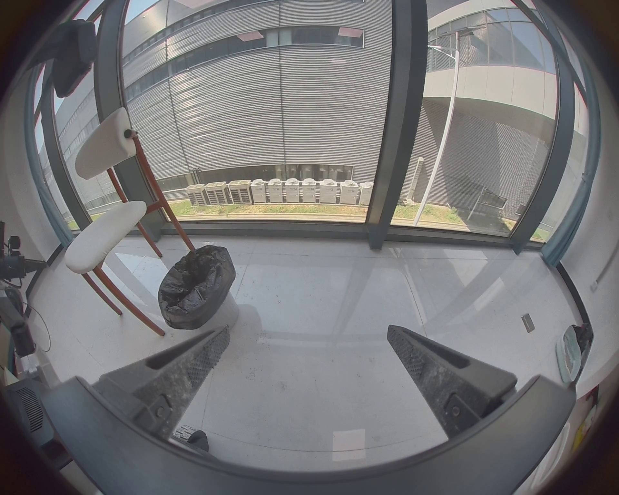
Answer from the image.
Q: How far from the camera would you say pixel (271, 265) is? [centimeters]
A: 81.6 cm.
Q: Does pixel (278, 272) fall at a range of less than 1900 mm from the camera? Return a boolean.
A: True
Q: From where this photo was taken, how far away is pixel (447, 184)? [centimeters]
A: 75.7 cm.
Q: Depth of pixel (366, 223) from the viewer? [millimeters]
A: 965 mm.
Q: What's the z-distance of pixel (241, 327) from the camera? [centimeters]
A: 58.3 cm.
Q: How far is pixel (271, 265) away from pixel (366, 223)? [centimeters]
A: 59.6 cm.
